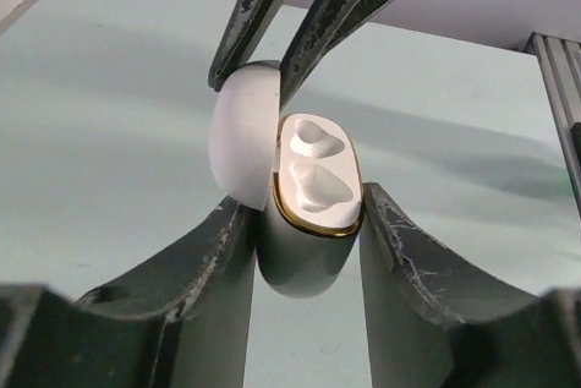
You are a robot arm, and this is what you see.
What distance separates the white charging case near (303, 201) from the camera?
12.3 cm
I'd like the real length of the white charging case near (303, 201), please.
5.5 cm
